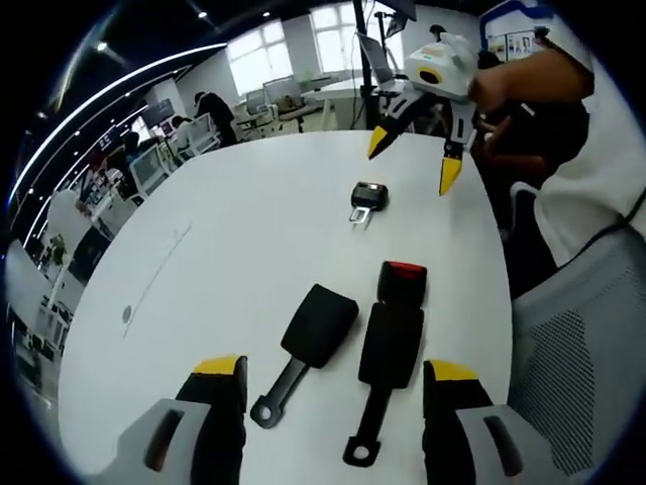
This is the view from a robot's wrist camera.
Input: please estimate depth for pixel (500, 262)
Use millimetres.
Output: ~227 mm
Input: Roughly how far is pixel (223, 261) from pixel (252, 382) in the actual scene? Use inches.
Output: ~7.3 in
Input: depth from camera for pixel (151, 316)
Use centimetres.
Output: ~24.3 cm
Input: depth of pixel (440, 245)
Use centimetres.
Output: ~26.0 cm
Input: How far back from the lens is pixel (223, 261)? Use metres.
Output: ~0.297 m
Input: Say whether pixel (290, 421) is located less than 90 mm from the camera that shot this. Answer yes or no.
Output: no
